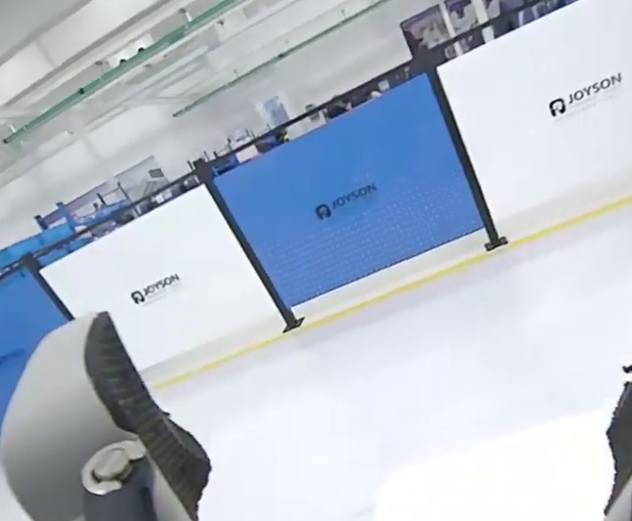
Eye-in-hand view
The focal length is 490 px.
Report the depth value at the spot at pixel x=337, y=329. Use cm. 297.6 cm or so.
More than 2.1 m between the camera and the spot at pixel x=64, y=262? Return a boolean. true
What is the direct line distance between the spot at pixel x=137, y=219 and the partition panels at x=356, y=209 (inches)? 55.4 in or so.
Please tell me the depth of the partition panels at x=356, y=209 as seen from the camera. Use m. Looks like 3.082 m.
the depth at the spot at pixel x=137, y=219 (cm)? I'd estimate 335.9 cm.
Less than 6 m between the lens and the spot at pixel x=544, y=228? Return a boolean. true
